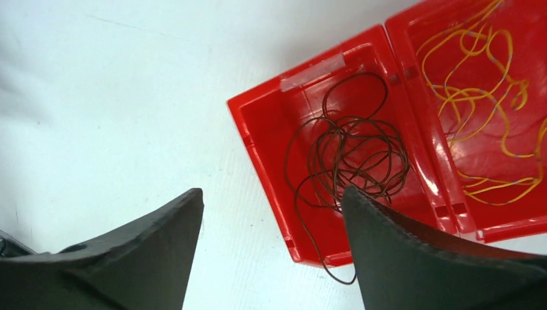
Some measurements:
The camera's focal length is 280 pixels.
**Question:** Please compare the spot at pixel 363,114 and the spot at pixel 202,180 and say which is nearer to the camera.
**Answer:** I'd say the spot at pixel 363,114.

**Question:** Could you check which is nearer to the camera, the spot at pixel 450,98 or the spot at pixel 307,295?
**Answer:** Closer: the spot at pixel 450,98

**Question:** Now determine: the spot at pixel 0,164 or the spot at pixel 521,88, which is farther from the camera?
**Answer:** The spot at pixel 0,164 is further.

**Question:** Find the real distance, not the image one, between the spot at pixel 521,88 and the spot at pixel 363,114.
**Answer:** That's roughly 11.5 cm.

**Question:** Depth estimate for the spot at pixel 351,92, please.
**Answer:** Estimated at 25.4 cm.

